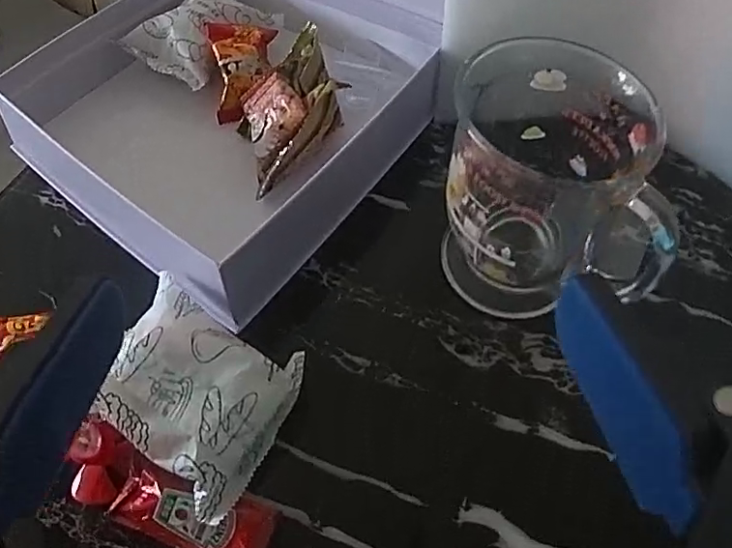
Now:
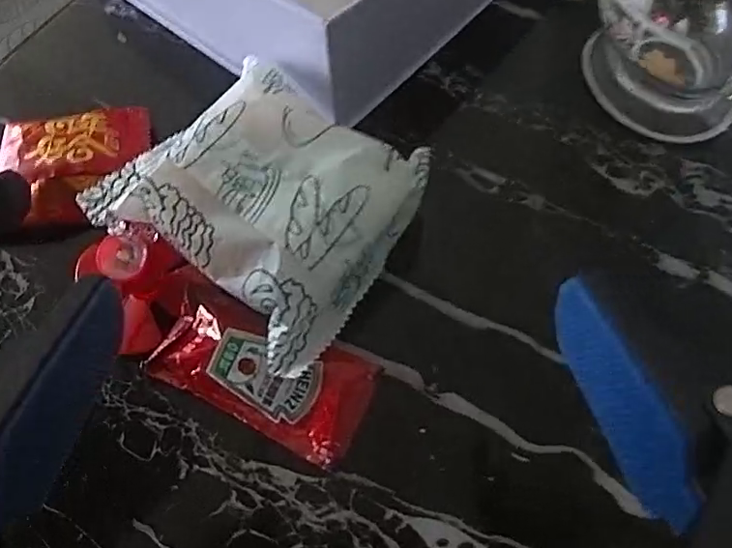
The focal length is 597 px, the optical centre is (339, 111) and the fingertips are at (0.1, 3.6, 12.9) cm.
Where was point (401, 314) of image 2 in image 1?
[291, 471]
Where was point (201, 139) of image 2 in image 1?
[132, 359]
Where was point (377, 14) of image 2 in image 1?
[263, 243]
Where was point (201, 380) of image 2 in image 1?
[149, 523]
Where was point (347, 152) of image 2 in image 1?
[240, 367]
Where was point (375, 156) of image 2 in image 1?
[261, 369]
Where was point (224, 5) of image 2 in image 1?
[140, 228]
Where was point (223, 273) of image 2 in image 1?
[158, 456]
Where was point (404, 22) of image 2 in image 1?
[285, 242]
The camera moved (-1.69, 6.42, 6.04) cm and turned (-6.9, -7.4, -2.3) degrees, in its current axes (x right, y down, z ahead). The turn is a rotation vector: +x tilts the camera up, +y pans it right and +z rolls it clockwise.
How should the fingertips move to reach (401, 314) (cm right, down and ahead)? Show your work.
Same point in image 1: (291, 471)
Lens distortion: too large to triangulate
Depth ≈ 19.0 cm
Right of the camera ≈ 2.1 cm
Down from the camera ≈ 6.8 cm
From the fingertips = (right, down, depth) − fingertips = (2.1, 6.8, 19.0) − (0.1, 3.6, 12.9) = (2.0, 3.2, 6.1) cm
Would closing now pinch that exact spot? no
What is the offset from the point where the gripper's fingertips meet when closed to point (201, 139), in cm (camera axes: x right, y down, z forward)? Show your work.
Same point in image 1: (132, 359)
Lens distortion: too large to triangulate
Depth ≈ 18.4 cm
Right of the camera = (x − centre x) × depth / focal length = (201 − 339) × 18.4 / 597 = -4.3 cm
Down from the camera = (y − centre y) × depth / focal length = (139 − 111) × 18.4 / 597 = 0.9 cm
From the fingertips = (right, down, depth) − fingertips = (-4.3, 0.9, 18.4) − (0.1, 3.6, 12.9) = (-4.4, -2.7, 5.5) cm
Would closing now pinch that exact spot? no
